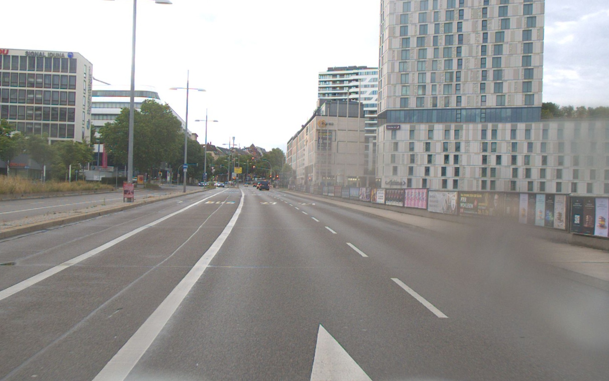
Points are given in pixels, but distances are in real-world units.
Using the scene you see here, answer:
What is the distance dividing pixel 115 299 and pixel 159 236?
928 centimetres

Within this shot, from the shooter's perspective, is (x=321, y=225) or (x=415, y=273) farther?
(x=321, y=225)

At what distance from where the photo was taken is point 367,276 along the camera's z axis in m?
10.1

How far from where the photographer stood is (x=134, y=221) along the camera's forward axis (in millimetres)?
23092

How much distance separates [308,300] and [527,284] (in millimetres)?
3715

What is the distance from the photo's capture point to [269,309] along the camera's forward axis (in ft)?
24.4

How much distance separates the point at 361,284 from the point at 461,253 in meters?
5.30

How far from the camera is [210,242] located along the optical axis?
15.5m

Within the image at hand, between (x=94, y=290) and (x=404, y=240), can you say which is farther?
(x=404, y=240)

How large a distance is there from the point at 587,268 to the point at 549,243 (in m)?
4.21

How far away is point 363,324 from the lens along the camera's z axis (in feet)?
22.1

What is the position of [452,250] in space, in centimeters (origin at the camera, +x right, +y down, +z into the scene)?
(345, 134, 1433)

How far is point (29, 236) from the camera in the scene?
1655cm

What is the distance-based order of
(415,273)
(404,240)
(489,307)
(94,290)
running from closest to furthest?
(489,307) < (94,290) < (415,273) < (404,240)

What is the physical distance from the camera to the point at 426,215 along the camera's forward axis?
27.5 meters

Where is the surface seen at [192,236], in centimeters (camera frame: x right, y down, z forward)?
(-314, 123, 1706)

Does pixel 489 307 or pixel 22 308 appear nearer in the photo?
pixel 22 308

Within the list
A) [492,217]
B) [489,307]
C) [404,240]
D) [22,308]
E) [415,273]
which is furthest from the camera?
[492,217]

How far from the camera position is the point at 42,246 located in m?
14.3

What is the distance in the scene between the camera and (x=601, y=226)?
14.2 metres

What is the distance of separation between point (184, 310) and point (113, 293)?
5.32ft

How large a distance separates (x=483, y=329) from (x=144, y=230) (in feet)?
46.5

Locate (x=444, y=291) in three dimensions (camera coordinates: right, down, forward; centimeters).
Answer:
(202, 138, 882)
